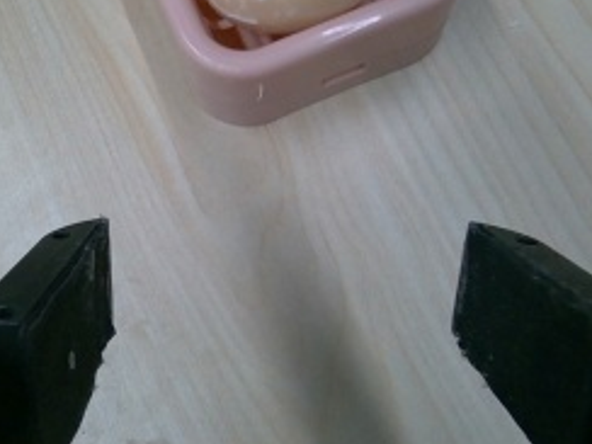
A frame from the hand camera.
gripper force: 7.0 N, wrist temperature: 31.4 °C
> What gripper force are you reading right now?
The gripper force reads 7.0 N.
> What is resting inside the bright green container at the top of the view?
The container is pink, not green; a pale, rounded object.
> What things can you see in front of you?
I can see a pink container with a pale rounded object in it, a light wood-grain surface, and two dark gripper fingers.
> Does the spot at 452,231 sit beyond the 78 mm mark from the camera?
yes
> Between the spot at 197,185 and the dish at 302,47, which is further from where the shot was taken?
spot at 197,185
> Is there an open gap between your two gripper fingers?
Yes, the two fingers are apart with nothing held between them.
